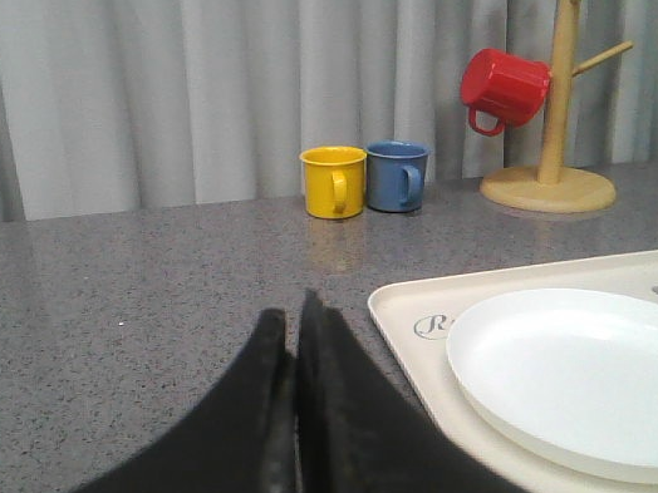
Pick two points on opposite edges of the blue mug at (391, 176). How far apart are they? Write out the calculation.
Physical size: about 6.6 cm
Edges: (367, 176), (423, 176)
Apparent size = 423 - 367 = 56 px
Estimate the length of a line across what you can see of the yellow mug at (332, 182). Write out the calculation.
Physical size: about 6.5 cm
Edges: (305, 182), (363, 182)
Apparent size = 363 - 305 = 58 px
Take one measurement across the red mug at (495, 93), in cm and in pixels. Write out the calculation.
Physical size: about 9.2 cm
Edges: (461, 84), (541, 106)
Apparent size = sqrt((541 - 461)^2 + (106 - 84)^2) = 83 px
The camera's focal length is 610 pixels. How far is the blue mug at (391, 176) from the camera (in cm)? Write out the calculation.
Distance from the camera = focal length * physical size / apparent size = 610 * 6.6 / 56 = 71.9 cm
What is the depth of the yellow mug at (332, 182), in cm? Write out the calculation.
Distance from the camera = focal length * physical size / apparent size = 610 * 6.5 / 58 = 68.4 cm
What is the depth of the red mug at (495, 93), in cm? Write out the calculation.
Distance from the camera = focal length * physical size / apparent size = 610 * 9.2 / 83 = 67.6 cm
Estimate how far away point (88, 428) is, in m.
0.373
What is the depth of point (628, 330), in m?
0.435
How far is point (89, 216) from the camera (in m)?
0.739
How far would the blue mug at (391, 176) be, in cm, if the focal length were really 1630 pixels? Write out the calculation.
Distance from the camera = focal length * physical size / apparent size = 1630 * 6.6 / 56 = 192.1 cm
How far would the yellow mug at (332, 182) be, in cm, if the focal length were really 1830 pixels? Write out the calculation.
Distance from the camera = focal length * physical size / apparent size = 1830 * 6.5 / 58 = 205.1 cm
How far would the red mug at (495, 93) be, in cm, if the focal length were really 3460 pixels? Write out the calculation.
Distance from the camera = focal length * physical size / apparent size = 3460 * 9.2 / 83 = 383.5 cm
